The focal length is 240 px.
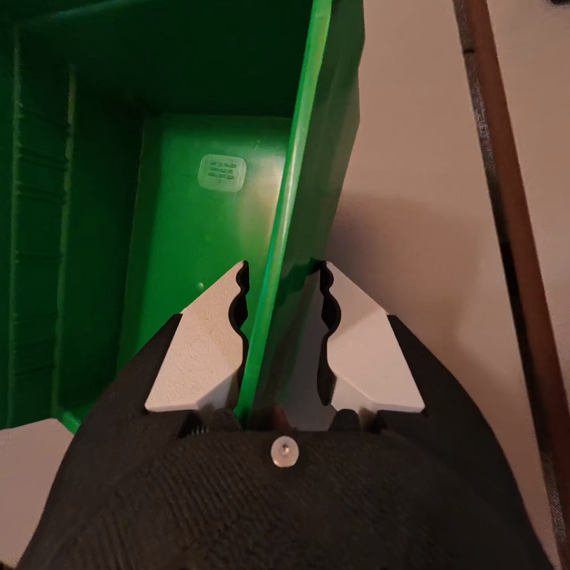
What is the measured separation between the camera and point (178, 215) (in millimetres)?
201

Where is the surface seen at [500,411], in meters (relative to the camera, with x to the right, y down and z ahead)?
(0.162, 0.095, 0.180)

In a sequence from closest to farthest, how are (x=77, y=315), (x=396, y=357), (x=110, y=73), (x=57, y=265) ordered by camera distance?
(x=396, y=357) → (x=110, y=73) → (x=57, y=265) → (x=77, y=315)

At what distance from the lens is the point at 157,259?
0.699ft

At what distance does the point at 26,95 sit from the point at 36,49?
28mm

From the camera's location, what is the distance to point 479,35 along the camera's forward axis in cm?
20.9

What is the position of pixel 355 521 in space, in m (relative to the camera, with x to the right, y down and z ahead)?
(0.012, 0.040, 0.041)

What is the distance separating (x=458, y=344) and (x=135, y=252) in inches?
11.47

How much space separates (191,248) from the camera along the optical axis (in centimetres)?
19.9

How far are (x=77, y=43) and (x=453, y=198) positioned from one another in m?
0.281

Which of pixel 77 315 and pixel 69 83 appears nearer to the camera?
pixel 69 83

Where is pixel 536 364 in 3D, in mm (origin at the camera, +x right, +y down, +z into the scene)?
(185, 59, 176)

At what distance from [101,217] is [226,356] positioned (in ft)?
0.665

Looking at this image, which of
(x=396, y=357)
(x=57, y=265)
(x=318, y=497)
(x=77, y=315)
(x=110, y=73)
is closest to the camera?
(x=318, y=497)

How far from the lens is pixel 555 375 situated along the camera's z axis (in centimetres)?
17.2

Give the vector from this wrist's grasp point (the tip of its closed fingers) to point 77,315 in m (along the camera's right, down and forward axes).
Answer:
(-0.179, 0.041, 0.054)

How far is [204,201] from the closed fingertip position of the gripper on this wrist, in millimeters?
91

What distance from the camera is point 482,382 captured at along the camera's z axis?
0.606 ft

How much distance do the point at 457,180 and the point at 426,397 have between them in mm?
211

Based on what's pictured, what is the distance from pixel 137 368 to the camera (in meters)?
0.071

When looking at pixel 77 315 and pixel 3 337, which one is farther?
pixel 77 315

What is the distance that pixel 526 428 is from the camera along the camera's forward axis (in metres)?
0.174

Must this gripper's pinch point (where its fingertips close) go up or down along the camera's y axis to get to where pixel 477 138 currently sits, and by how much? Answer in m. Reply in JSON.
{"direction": "up", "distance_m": 0.107}

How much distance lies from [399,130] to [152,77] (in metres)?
0.203

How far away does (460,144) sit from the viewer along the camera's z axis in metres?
0.202

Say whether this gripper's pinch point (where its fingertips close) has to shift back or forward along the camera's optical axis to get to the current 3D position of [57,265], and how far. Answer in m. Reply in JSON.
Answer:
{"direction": "forward", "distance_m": 0.033}
